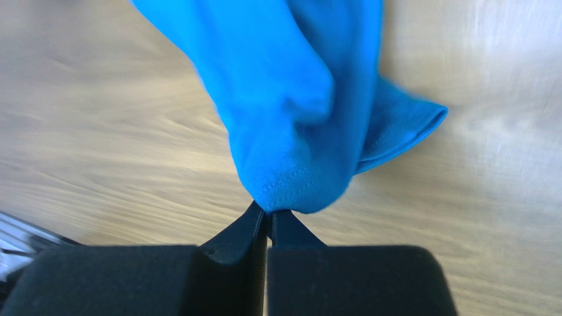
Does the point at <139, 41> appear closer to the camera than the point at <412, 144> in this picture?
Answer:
No
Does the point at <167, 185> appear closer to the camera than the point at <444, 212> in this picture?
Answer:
No
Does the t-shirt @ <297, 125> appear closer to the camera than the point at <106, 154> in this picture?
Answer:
Yes
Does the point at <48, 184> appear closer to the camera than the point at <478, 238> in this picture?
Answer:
No
